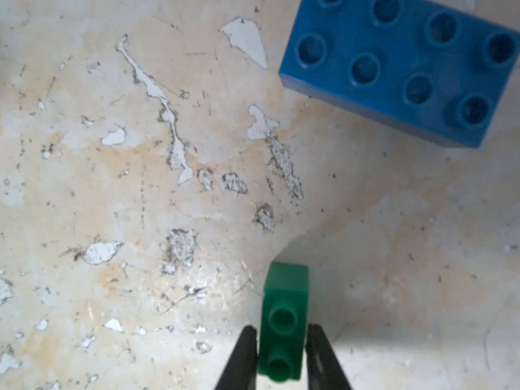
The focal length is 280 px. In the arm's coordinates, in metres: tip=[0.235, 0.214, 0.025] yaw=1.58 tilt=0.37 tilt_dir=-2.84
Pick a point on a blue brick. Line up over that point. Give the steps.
Blue brick: at (408, 62)
Going straight down, the gripper lands at: (275, 340)
Gap right in the picture: about 0.037 m
Gap up in the picture: about 0.085 m
Picture right, in the arm's axes = (cos(yaw), sin(yaw)) = (cos(1.58), sin(1.58)) = (-0.009, 1.000)
Picture up, in the arm's axes = (-sin(yaw), cos(yaw)) = (-1.000, -0.009)
Move = gap right * picture right + gap up * picture up = 0.037 * (-0.009, 1.000) + 0.085 * (-1.000, -0.009) = (-0.085, 0.036) m
New position = tip + move = (0.235, 0.214) + (-0.085, 0.036) = (0.150, 0.250) m
Distance to move = sqrt((-0.085)^2 + 0.036^2) = 0.092 m
Lined up before the move (within 0.02 m)? 0.092 >= 0.02, so no
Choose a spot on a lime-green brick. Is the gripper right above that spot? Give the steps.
Lime-green brick: at (284, 303)
Going straight down, the gripper lands at: (275, 340)
Gap right in the picture: about 0.003 m
Gap up in the picture: about 0.017 m
Picture right, in the arm's axes = (cos(yaw), sin(yaw)) = (cos(1.58), sin(1.58)) = (-0.009, 1.000)
Picture up, in the arm's axes = (-sin(yaw), cos(yaw)) = (-1.000, -0.009)
Move = gap right * picture right + gap up * picture up = 0.003 * (-0.009, 1.000) + 0.017 * (-1.000, -0.009) = (-0.017, 0.003) m
New position = tip + move = (0.235, 0.214) + (-0.017, 0.003) = (0.218, 0.217) m
Distance to move = sqrt((-0.017)^2 + 0.003^2) = 0.017 m
Lined up (within 0.02 m)? 0.017 < 0.02, so yes
